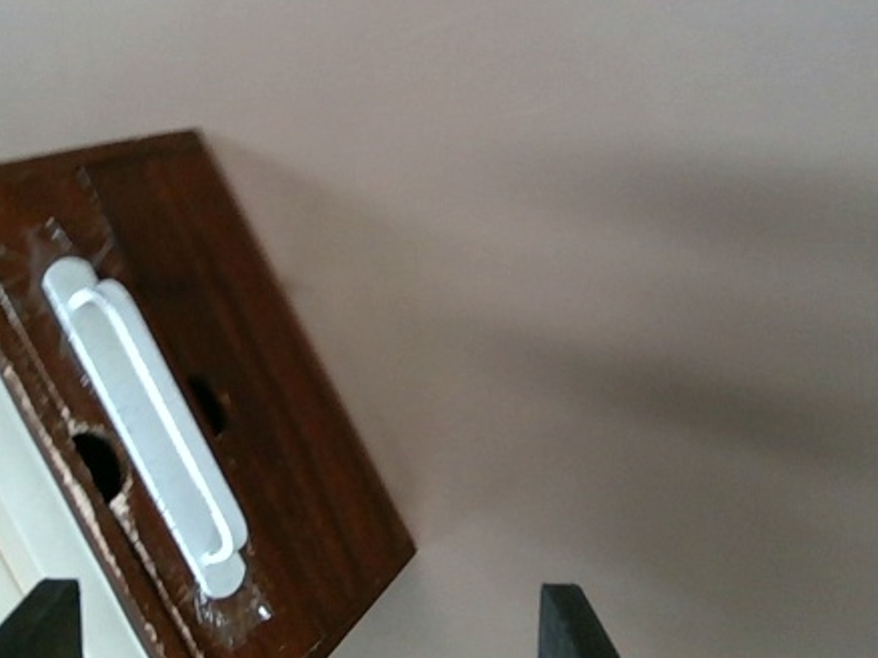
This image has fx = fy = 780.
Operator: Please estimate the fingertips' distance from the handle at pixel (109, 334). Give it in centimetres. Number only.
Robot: 29.7
